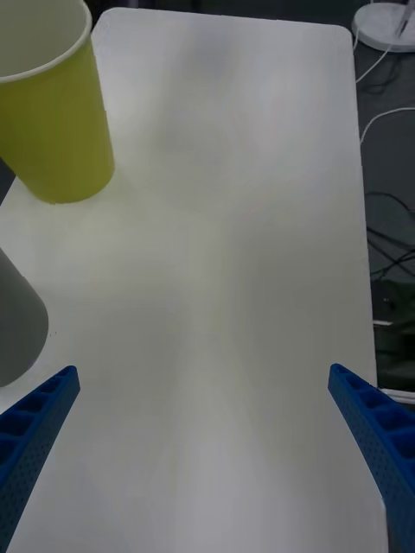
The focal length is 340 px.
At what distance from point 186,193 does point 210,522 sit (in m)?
0.46

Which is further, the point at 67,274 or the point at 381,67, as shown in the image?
the point at 381,67

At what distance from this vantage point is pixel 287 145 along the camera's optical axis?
629 mm

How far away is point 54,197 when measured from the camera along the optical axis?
1.805ft

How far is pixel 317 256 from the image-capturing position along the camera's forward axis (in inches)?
20.65

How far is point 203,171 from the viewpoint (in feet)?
1.97

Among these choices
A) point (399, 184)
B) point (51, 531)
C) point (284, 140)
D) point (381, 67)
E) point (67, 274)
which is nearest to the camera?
point (51, 531)

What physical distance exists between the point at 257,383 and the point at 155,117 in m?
0.53

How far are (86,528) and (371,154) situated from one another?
179.2 cm

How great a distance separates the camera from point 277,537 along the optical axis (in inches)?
14.37

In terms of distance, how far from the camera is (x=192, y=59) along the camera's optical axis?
2.449ft

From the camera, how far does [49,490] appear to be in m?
0.39

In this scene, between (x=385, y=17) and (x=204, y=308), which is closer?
(x=204, y=308)

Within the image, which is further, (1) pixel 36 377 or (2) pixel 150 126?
(2) pixel 150 126

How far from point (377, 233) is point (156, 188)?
116.3 centimetres

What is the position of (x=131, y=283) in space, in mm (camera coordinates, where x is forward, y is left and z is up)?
(501, 109, -8)

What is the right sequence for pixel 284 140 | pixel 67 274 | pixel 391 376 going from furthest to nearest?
pixel 391 376, pixel 284 140, pixel 67 274

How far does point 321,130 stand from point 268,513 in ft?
2.06

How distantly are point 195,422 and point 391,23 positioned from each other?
260.1 centimetres

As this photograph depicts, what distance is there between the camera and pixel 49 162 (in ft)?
1.56

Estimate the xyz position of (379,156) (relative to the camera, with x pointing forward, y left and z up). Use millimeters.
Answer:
(1621, -833, 585)

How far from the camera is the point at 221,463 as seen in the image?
39.8 cm

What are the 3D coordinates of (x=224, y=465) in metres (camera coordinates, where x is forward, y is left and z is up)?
(0.397, -0.022, -0.220)
